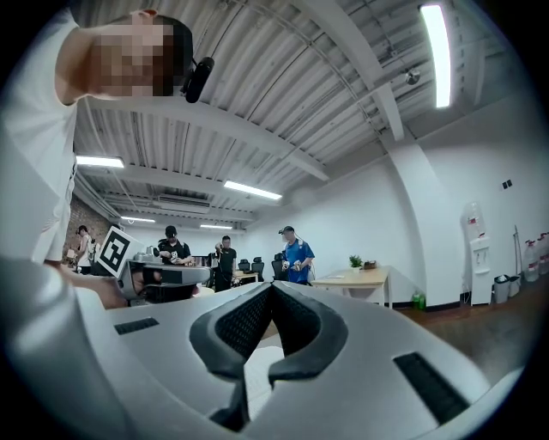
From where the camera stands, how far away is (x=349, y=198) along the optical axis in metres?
2.392

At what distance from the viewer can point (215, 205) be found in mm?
4293

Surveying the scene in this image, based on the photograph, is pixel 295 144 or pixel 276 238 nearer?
pixel 295 144

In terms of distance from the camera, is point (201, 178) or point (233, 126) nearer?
point (233, 126)

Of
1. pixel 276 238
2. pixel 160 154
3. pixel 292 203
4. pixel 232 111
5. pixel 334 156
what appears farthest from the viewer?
pixel 276 238

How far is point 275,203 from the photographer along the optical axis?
3.931 m

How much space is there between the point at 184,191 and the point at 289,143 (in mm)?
3006

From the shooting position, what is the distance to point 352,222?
2319 millimetres

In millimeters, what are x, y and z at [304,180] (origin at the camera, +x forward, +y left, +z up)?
(3311, -841, 973)

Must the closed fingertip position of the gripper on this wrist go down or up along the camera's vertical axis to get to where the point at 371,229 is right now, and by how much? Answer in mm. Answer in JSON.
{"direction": "down", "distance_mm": 173}

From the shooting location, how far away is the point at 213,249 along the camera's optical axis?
468.9 cm

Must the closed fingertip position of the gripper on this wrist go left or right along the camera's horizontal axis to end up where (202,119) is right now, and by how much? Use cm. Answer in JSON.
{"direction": "left", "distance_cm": 82.6}

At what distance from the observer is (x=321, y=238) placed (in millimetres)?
2852

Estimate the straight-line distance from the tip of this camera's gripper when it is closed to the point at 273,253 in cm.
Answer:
419.8

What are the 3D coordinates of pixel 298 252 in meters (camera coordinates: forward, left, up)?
(2.008, -0.424, -0.558)

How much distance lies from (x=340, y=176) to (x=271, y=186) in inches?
71.47

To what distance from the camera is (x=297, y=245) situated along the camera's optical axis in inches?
80.82

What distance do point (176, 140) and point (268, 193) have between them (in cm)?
194.3

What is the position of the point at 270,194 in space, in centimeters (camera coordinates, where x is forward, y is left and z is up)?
(258.4, 3.8, 46.2)

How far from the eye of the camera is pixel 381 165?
1890 mm

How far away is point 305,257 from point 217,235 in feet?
13.235

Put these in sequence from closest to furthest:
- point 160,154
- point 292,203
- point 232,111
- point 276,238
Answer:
1. point 232,111
2. point 160,154
3. point 292,203
4. point 276,238

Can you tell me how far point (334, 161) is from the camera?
8.575 ft

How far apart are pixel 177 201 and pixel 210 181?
116.4 cm

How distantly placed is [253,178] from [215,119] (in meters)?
1.808

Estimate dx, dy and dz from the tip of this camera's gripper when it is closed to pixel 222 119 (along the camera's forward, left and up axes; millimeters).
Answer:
(1243, 627, 1304)

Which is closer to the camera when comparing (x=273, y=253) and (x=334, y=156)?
(x=334, y=156)
